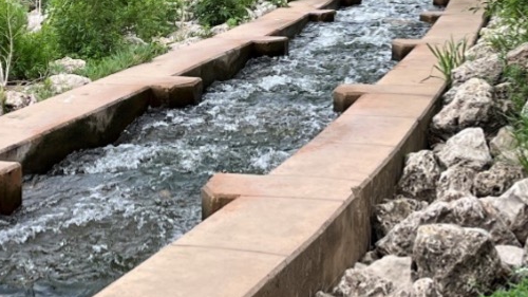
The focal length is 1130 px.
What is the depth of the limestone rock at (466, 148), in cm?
678.1
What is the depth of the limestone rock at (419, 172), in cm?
668.4
